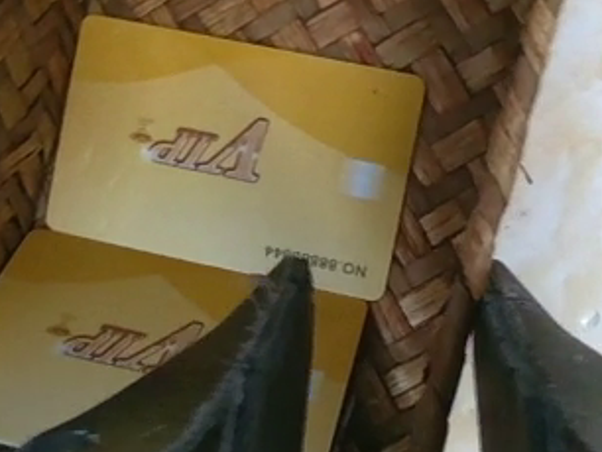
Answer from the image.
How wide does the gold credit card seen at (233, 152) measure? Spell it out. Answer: five centimetres
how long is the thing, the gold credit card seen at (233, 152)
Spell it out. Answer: nine centimetres
